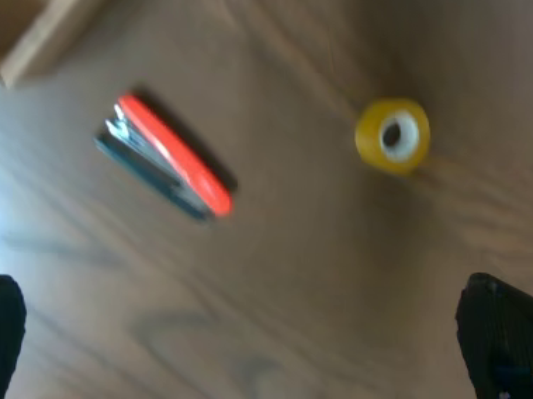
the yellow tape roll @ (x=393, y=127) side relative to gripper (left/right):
right
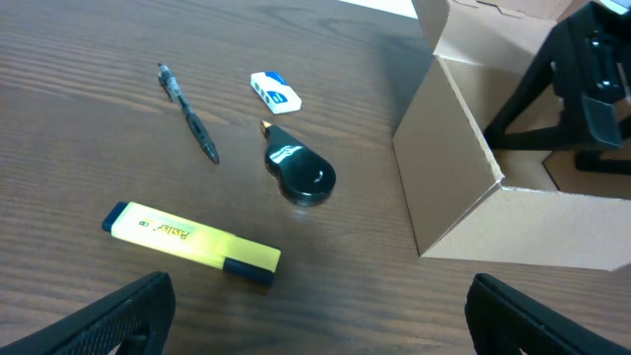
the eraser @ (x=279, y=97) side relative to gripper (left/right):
left
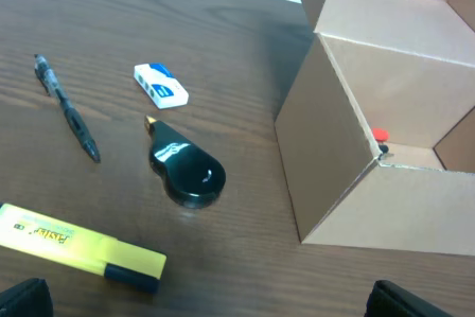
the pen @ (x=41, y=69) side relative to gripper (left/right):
left
